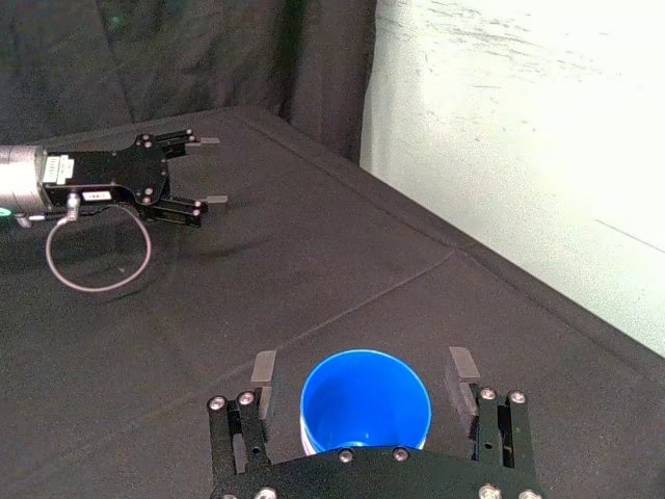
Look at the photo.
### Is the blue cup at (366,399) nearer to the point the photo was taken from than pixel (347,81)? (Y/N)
Y

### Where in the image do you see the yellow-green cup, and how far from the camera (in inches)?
no yellow-green cup in view

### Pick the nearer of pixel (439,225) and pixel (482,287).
pixel (482,287)

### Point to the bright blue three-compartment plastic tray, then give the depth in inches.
not in frame

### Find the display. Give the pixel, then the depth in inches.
not found

